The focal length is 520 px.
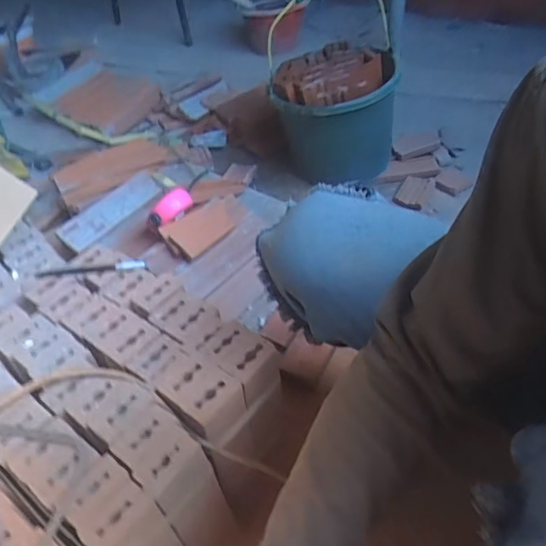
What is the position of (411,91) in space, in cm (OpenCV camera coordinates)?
(38.1, -49.7, 143.6)

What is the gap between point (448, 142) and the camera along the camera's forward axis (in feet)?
4.201

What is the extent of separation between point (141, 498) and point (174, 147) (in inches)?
40.83

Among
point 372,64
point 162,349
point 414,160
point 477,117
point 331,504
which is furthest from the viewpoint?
point 477,117

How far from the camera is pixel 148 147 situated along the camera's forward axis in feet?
4.286

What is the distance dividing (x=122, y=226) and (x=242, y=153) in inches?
17.00

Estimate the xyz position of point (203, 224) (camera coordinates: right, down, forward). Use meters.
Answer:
(-0.126, -0.089, 0.953)

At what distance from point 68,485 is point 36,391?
12.1cm

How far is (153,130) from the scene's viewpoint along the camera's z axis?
1435mm

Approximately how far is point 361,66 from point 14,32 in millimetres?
1231

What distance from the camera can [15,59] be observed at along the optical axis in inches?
65.67

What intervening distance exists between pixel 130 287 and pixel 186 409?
0.212 metres

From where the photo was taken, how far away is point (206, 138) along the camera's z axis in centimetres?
136.6

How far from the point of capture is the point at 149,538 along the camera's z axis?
497 mm

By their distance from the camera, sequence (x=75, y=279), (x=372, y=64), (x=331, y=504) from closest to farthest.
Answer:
(x=331, y=504), (x=75, y=279), (x=372, y=64)

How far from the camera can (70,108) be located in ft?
4.489

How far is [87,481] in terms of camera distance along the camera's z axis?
0.502m

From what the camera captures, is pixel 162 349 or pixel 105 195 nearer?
pixel 162 349

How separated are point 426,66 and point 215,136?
0.663 metres

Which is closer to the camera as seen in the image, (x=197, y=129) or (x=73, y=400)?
(x=73, y=400)

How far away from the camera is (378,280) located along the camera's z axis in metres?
0.511

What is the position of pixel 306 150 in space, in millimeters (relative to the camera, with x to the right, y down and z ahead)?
(71, -261, 1113)

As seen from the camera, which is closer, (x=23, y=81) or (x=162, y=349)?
(x=162, y=349)
